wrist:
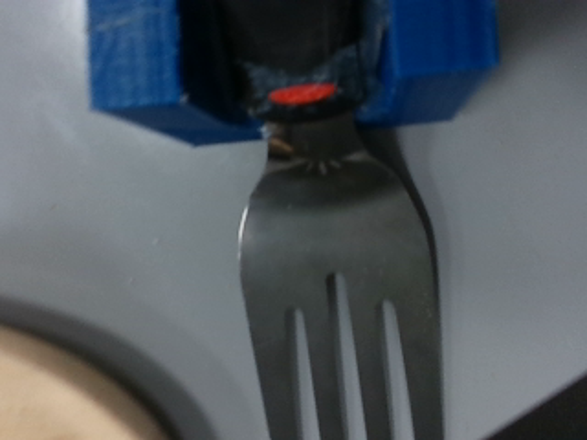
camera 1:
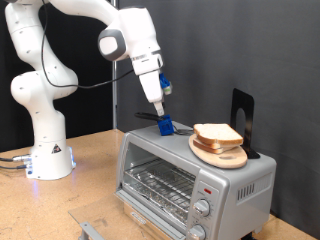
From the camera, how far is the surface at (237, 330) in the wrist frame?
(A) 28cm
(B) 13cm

(B)

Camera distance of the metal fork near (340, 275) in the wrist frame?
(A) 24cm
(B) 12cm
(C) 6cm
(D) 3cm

(B)

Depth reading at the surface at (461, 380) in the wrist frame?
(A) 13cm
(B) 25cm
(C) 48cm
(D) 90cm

(A)

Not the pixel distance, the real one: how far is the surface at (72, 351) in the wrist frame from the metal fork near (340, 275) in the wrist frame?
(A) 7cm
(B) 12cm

(A)

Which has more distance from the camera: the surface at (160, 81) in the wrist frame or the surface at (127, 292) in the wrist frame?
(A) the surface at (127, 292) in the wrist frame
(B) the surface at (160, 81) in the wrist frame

(A)

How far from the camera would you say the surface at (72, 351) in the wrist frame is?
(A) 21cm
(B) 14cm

(B)

